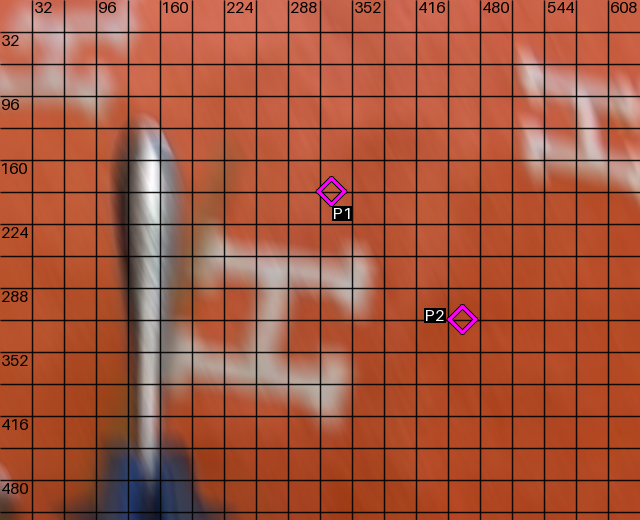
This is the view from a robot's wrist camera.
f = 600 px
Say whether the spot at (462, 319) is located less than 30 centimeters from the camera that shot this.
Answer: yes
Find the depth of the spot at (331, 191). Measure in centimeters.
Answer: 16
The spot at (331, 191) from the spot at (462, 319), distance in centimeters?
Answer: 5
